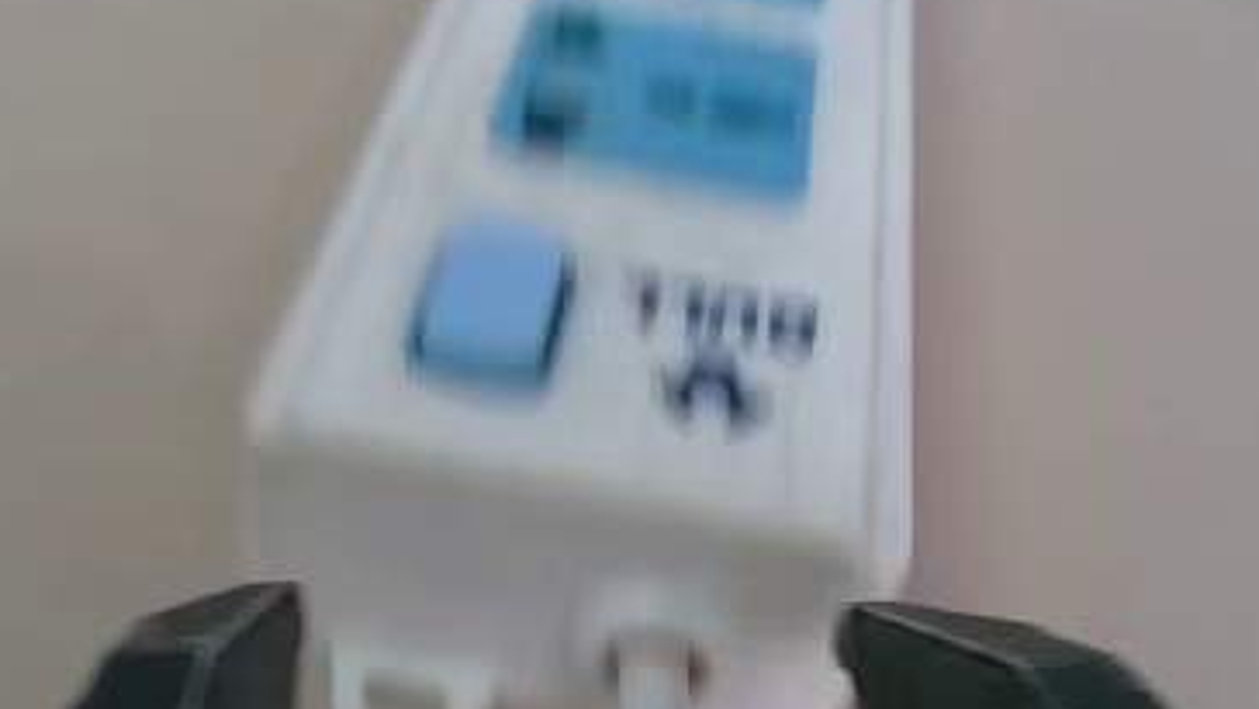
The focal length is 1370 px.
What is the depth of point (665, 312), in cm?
13.5
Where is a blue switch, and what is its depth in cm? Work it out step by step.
Position in the image: (489, 309)
Endpoints: (424, 285), (561, 324)
Apparent size = sqrt((561 - 424)^2 + (324 - 285)^2) = 142 px
Physical size ≈ 1.3 cm
Distance from the camera = focal length * physical size / apparent size = 1370 * 1.3 / 142 = 12.5 cm
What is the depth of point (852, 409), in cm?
12.9
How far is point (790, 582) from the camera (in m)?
0.124
